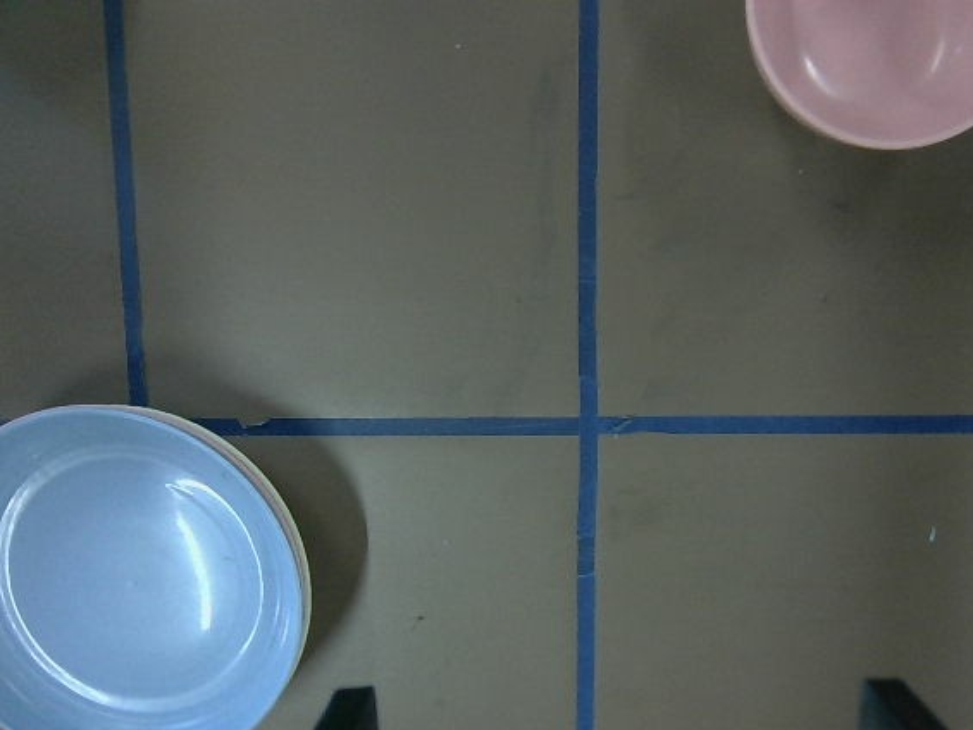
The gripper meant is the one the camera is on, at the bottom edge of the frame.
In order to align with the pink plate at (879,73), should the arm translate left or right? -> right
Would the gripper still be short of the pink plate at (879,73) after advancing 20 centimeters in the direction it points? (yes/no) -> yes
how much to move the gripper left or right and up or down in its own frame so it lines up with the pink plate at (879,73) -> 15.1 centimeters right, 20.1 centimeters up
